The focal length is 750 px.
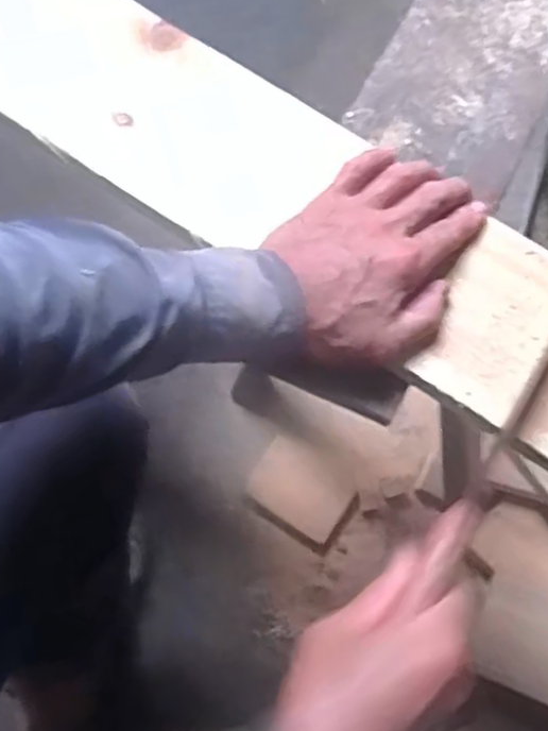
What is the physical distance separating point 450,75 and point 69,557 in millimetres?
448

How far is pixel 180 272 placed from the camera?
1.282 feet

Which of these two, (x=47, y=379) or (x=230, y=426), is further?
(x=230, y=426)

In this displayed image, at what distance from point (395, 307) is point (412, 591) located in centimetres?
16.1

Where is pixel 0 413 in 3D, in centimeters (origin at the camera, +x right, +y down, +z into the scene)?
(-13.0, 2.4, 37.4)

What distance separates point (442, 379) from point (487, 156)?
0.191m

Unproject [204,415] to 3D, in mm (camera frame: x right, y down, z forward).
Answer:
(-86, 65, 965)

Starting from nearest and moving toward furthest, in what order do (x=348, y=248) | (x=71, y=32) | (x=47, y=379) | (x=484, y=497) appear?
(x=47, y=379) → (x=348, y=248) → (x=71, y=32) → (x=484, y=497)

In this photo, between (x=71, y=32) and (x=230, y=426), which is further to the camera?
(x=230, y=426)

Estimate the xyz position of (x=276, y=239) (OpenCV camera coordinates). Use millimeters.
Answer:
(3, -77, 465)

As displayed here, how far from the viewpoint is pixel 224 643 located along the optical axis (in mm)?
839

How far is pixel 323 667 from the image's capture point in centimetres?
36.2

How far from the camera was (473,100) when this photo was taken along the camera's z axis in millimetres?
563

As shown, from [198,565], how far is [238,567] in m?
0.047

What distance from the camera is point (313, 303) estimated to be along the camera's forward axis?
43.7cm

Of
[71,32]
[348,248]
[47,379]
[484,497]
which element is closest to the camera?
[47,379]

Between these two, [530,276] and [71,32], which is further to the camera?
[71,32]

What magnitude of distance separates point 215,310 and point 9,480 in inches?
7.44

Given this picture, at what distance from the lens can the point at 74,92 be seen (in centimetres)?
77.7

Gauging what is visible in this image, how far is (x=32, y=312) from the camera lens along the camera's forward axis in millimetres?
340

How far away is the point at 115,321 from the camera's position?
1.200 feet

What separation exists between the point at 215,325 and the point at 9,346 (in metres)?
0.105

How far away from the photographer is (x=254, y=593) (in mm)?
876
